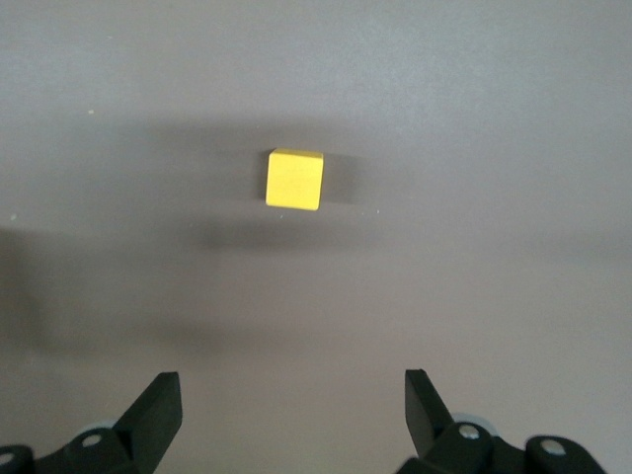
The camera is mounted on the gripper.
The real-world width of the block is close to 52 millimeters.
The distance from the camera to the block is 365 millimeters.
